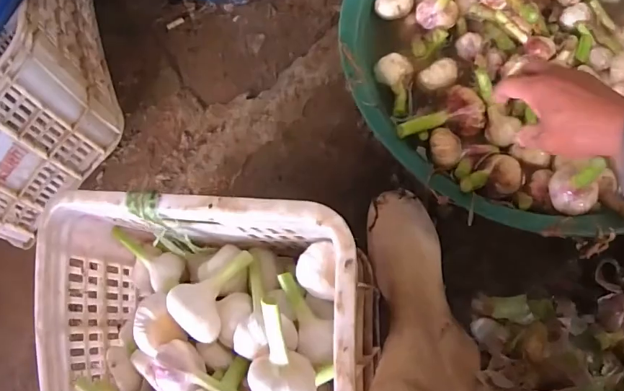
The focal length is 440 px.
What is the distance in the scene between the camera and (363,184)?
25.01 inches

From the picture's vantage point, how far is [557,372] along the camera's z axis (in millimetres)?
401

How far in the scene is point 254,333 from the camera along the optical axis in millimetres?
391

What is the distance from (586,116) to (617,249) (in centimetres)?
34.8

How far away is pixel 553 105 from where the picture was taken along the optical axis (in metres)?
0.30

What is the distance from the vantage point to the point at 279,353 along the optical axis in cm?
36.1

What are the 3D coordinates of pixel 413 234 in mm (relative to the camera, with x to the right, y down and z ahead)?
(118, 46, 506)

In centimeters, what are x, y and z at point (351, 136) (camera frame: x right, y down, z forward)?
(5.8, -8.7, 65.4)

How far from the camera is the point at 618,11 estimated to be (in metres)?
0.50

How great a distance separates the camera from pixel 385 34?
568mm

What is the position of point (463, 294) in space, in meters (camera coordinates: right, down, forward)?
(0.199, 0.137, 0.563)

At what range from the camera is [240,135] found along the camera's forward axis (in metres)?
0.69

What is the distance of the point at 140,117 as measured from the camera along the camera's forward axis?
2.428ft
